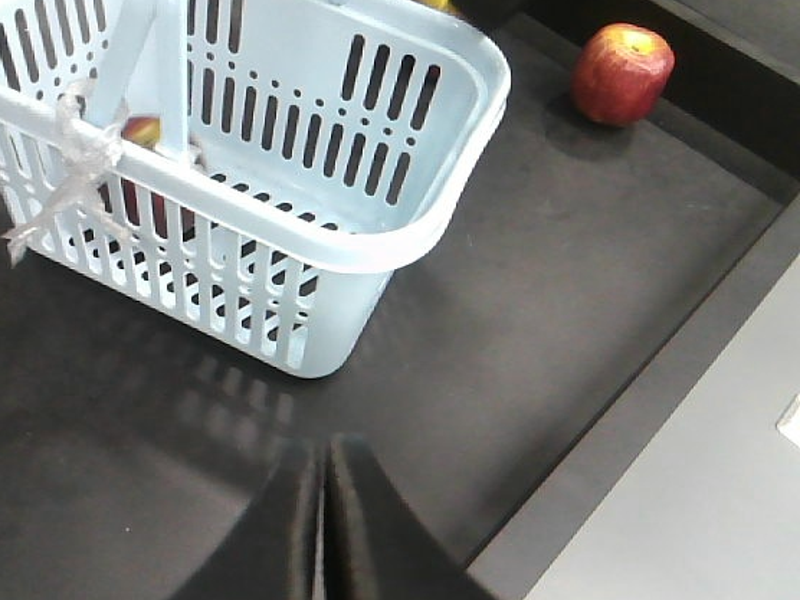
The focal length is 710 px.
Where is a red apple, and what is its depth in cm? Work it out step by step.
Pixel: (622, 71)
Edge pixels: (580, 57), (661, 93)
Apparent size = sqrt((661 - 580)**2 + (93 - 57)**2) = 89 px
Physical size ~ 7.2 cm
Distance from the camera = focal length * physical size / apparent size = 710 * 7.2 / 89 = 57.4 cm
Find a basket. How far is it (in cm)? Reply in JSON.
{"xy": [341, 115], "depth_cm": 46.1}
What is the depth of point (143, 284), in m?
0.418
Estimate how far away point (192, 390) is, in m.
0.412
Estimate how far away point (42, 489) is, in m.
0.366
